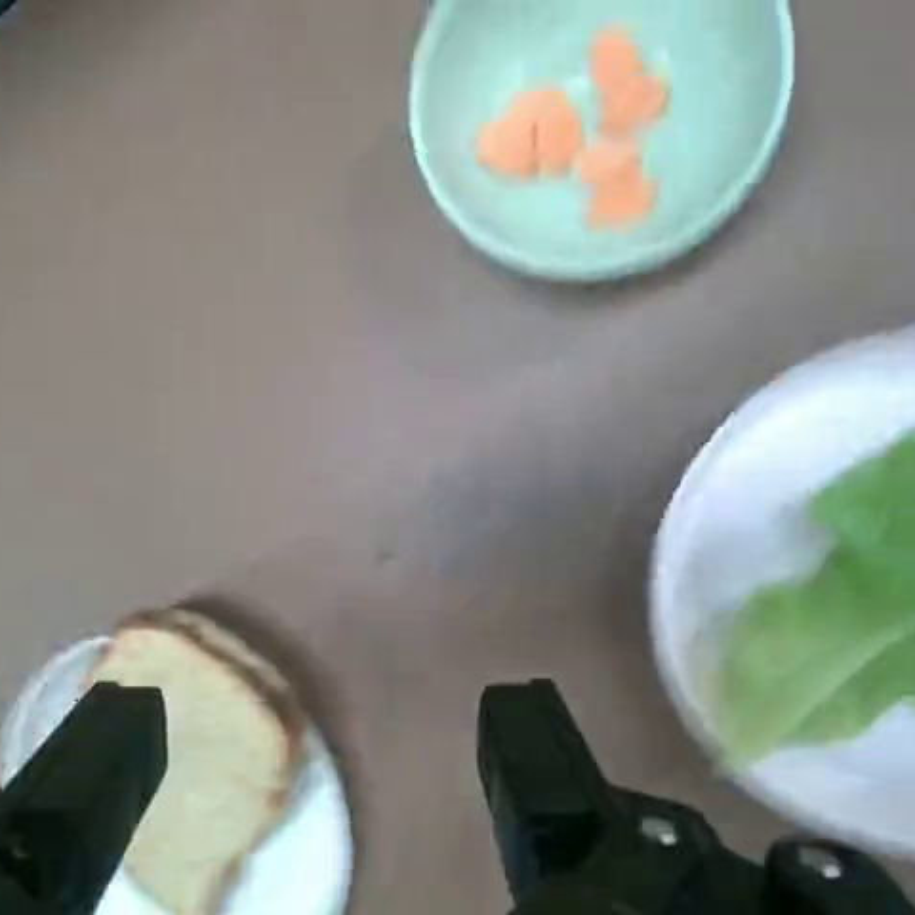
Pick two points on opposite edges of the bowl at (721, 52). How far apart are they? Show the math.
Real size ≈ 12.3 cm
Edges: (412, 140), (778, 140)
Apparent size = 778 − 412 = 366 px
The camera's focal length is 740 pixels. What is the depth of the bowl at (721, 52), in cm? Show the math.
Depth = focal length × real size ÷ apparent size = 740 × 12.3 ÷ 366 = 24.9 cm
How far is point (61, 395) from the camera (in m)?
0.366
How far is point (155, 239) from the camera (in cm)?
34.6
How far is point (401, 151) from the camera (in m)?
0.312
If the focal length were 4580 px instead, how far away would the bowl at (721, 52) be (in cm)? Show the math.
Depth = focal length × real size ÷ apparent size = 4580 × 12.3 ÷ 366 = 153.9 cm
